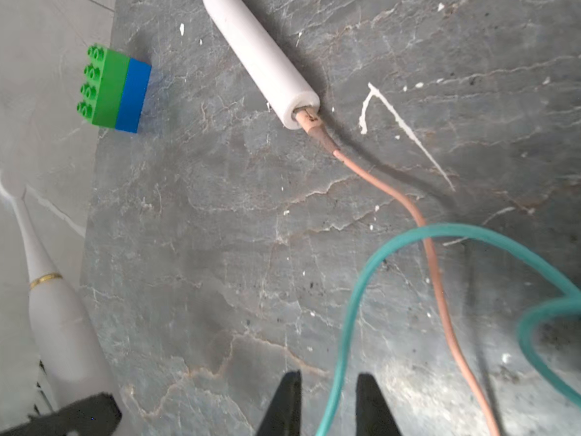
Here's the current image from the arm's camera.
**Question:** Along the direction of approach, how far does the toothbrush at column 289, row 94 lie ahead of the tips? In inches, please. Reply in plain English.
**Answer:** Looking down the gripper's axis, the fingertips are behind the toothbrush at column 289, row 94 by 4.8 inches.

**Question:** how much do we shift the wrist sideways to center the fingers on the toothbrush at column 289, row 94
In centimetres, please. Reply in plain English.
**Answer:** The left/right gap between the gripper fingers and the toothbrush at column 289, row 94 measures 2.5 centimetres to the left.

